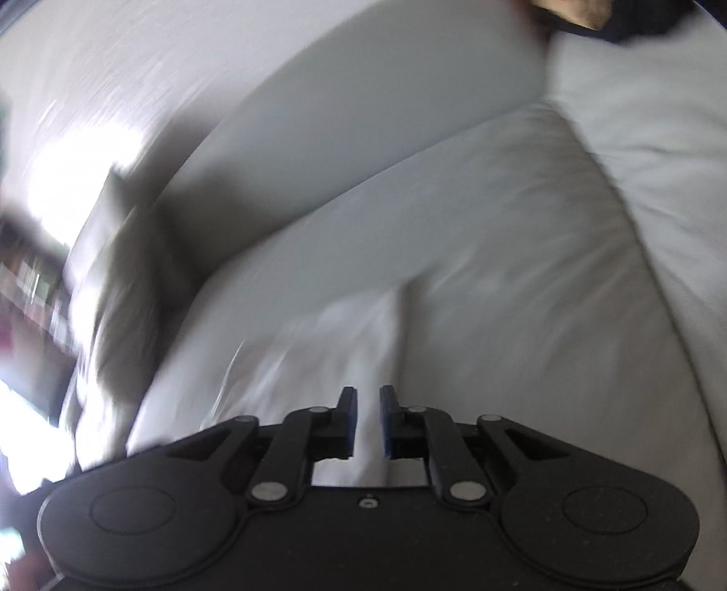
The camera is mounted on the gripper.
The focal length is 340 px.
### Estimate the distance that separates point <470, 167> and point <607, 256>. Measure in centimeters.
17.7

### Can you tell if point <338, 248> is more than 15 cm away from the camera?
Yes.

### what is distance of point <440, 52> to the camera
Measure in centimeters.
34.7

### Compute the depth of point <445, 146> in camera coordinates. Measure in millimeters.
342

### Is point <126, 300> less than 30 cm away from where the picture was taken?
No.

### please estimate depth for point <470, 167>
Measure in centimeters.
28.5

